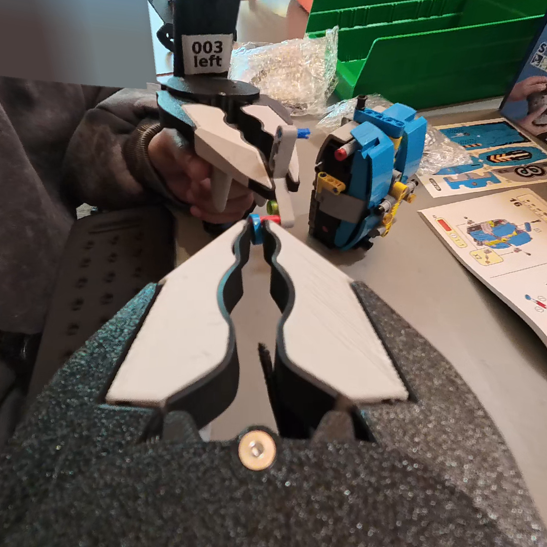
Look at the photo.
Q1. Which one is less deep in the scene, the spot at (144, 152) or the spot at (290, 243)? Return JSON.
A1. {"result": "spot at (290, 243)"}

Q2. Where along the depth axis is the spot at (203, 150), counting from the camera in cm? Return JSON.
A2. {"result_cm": 17.3}

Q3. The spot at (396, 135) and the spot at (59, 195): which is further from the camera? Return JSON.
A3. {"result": "spot at (59, 195)"}

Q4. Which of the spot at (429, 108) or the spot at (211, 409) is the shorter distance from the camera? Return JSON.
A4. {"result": "spot at (211, 409)"}

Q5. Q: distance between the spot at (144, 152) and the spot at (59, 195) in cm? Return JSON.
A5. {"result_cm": 12.5}

